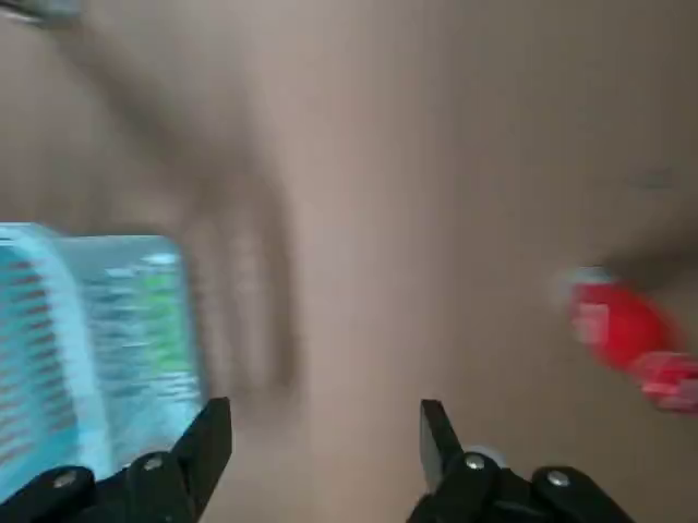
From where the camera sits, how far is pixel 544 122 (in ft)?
1.227

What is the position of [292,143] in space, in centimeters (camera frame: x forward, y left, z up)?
(43.3, 5.9, 12.3)

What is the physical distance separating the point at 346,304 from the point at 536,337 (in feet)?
0.639

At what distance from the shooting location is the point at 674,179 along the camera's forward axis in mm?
360

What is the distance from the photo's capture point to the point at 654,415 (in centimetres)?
40.6

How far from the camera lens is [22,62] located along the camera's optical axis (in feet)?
1.609

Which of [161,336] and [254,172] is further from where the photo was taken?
[161,336]

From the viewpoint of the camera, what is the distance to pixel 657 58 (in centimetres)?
34.4

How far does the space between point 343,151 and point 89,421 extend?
33.3cm

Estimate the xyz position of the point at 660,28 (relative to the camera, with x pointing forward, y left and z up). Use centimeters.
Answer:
(34.0, -25.1, 19.0)

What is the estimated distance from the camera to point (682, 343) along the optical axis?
1.269 feet

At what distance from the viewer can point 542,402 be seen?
43.0 cm

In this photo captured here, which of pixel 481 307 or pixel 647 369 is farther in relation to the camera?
pixel 481 307

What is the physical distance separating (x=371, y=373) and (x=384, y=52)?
328mm

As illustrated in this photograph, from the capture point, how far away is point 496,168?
392 millimetres

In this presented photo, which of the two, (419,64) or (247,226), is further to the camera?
(247,226)

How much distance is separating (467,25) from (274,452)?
51.3 centimetres
